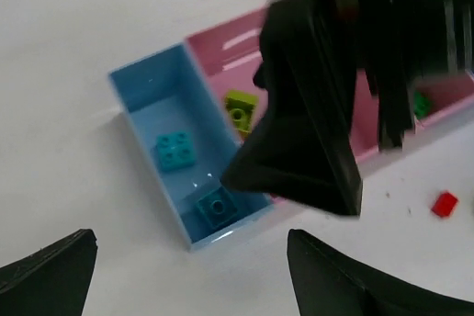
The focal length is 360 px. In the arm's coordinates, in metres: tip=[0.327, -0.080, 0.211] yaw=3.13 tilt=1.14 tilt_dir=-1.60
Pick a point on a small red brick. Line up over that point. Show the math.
Small red brick: pixel (445, 202)
Spot straight below the gripper: (189, 267)
Gap right in the picture ≈ 0.261 m
Gap up in the picture ≈ 0.063 m
Picture right, in the arm's axes = (cos(yaw), sin(yaw)) = (cos(3.13), sin(3.13)) = (-1.000, 0.012)
Picture up, in the arm's axes = (-sin(yaw), cos(yaw)) = (-0.012, -1.000)
Move = gap right · picture right + gap up · picture up = 0.261 · (-1.000, 0.012) + 0.063 · (-0.012, -1.000) = (-0.262, -0.060) m
Goal = tip + move = (0.327, -0.080) + (-0.262, -0.060) = (0.065, -0.140) m
Length of the move = √((-0.262)² + (-0.060)²) = 0.269 m
Lined up before the move (within 0.02 m)? 0.269 ≥ 0.02, so no
